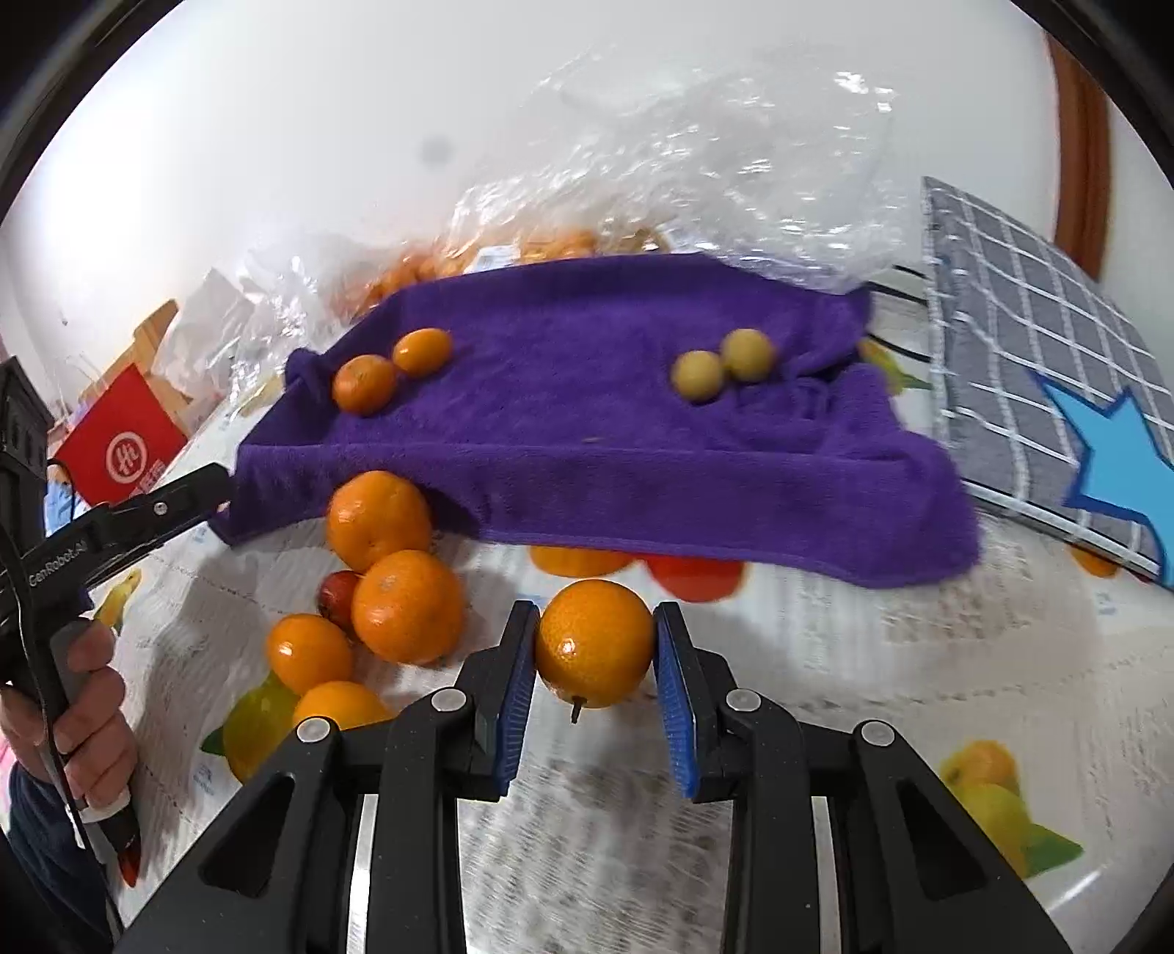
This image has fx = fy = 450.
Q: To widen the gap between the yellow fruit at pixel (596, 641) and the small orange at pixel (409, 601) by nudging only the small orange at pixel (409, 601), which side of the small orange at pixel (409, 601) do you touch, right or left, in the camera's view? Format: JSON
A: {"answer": "right"}
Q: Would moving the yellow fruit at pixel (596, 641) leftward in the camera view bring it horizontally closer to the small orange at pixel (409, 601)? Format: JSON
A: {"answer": "yes"}
